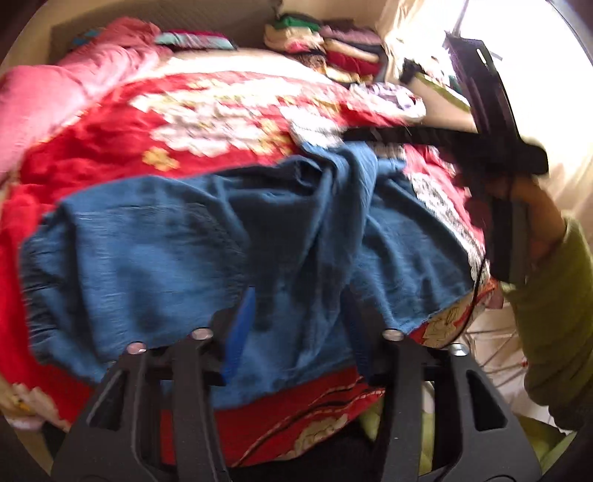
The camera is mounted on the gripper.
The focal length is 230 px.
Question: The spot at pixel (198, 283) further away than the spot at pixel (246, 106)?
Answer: no

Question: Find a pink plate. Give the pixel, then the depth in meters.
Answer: I'd need a view that shows the pink plate, and this one doesn't.

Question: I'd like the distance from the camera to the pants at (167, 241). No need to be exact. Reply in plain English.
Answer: Around 0.15m.

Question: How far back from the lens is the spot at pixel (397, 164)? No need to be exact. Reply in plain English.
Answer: 0.30m from the camera.

